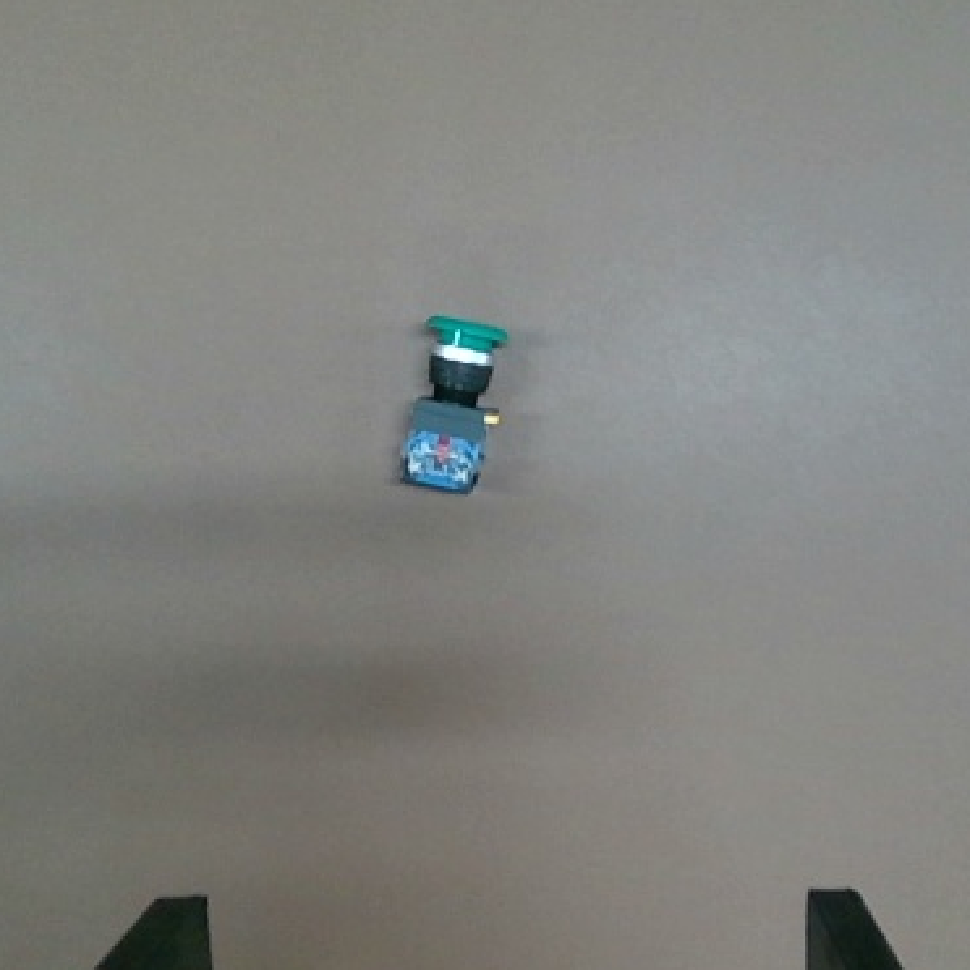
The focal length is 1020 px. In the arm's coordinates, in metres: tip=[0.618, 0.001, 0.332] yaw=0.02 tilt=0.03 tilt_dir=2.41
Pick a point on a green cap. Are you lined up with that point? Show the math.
Green cap: pixel (469, 335)
Where the gripper would land: (561, 597)
Error right in the picture: about -0.039 m
Error up in the picture: about 0.124 m
Picture right, in the arm's axes = (cos(yaw), sin(yaw)) = (cos(0.02), sin(0.02)) = (1.000, 0.020)
Picture up, in the arm's axes = (-sin(yaw), cos(yaw)) = (-0.020, 1.000)
Move = error right * picture right + error up * picture up = -0.039 * (1.000, 0.020) + 0.124 * (-0.020, 1.000) = (-0.041, 0.123) m
New position = tip + move = (0.618, 0.001) + (-0.041, 0.123) = (0.577, 0.124) m
Distance to move = sqrt((-0.041)^2 + 0.123^2) = 0.130 m
Lined up (within 0.02 m)? 0.130 >= 0.02, so no
